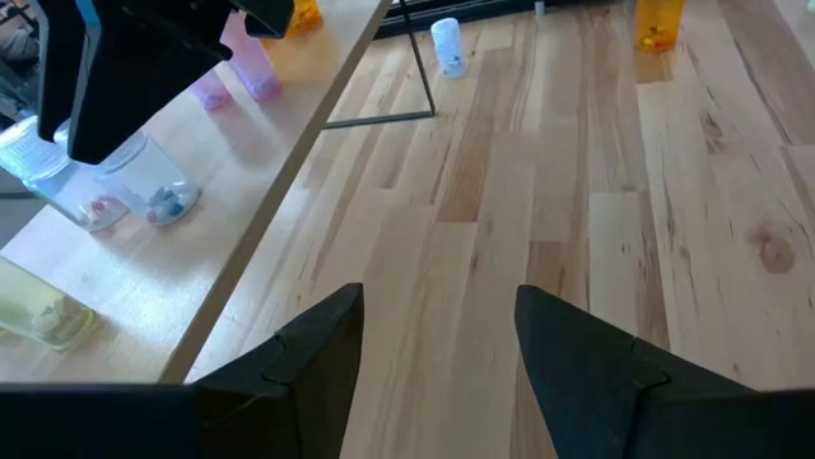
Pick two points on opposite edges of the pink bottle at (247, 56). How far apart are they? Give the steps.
True size ≈ 2.4 cm
Edge pixels: (230, 65), (262, 49)
Size in the image = √((262 - 230)² + (65 - 49)²) = 36 px
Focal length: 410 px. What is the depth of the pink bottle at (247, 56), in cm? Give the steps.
Distance = focal length × true size / size in the image = 410 × 2.4 / 36 = 27.3 cm
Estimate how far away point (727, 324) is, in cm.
24.2
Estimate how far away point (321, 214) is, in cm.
41.9
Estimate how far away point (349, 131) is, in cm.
50.3
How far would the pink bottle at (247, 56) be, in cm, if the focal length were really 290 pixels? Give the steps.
Distance = focal length × true size / size in the image = 290 × 2.4 / 36 = 19.3 cm
